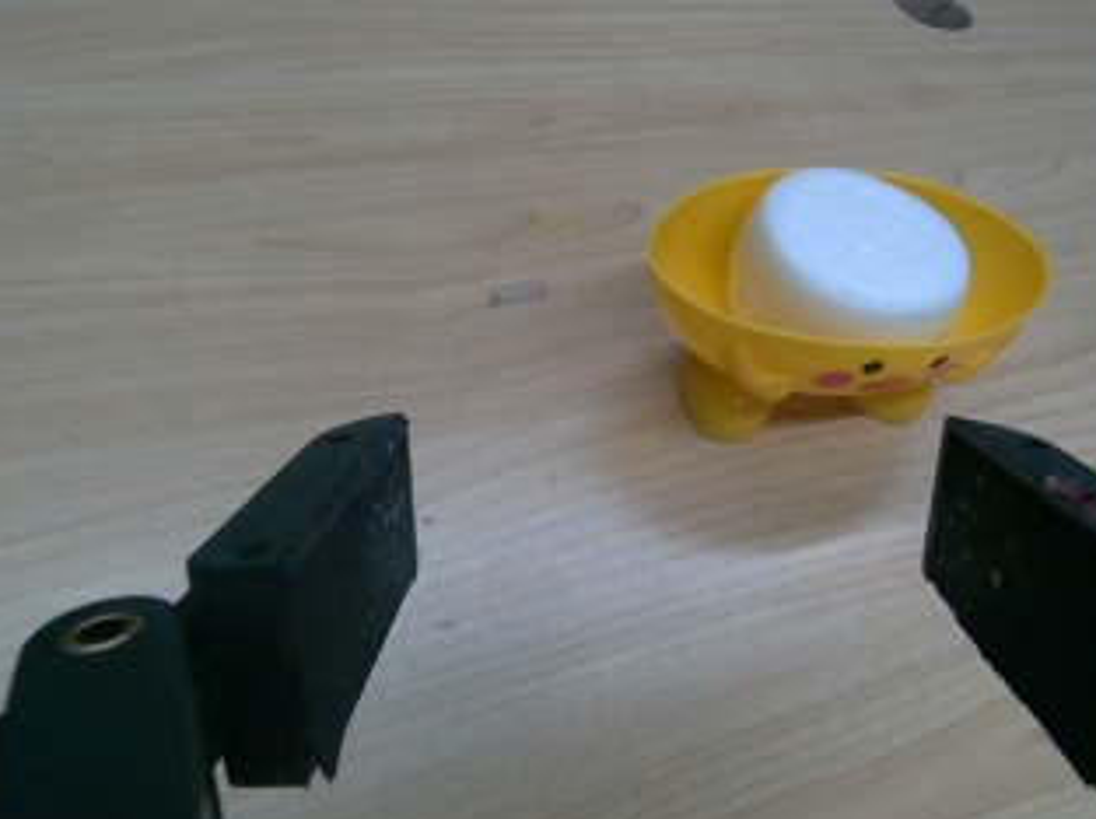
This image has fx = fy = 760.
Straight-line distance, the yellow footed plastic dish at pixel (695,264) to the white oval soap bar at pixel (849,250): 4.5 centimetres.
Measured across, the white oval soap bar comes to 6.3 centimetres.
